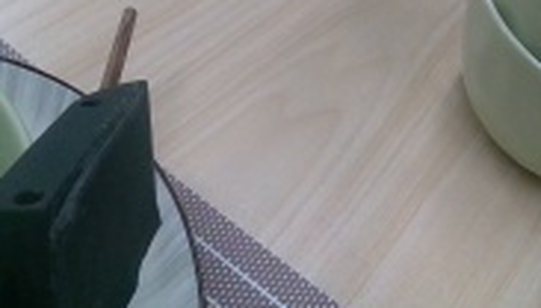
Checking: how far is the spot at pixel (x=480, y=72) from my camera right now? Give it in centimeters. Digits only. 22.6
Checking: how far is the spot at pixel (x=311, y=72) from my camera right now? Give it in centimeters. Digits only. 26.4
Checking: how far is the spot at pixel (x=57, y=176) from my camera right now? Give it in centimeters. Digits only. 7.1
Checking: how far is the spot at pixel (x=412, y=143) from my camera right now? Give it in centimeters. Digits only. 25.0
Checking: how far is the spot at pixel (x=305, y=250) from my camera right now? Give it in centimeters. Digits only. 21.6
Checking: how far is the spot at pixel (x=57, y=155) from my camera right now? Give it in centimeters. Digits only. 7.7
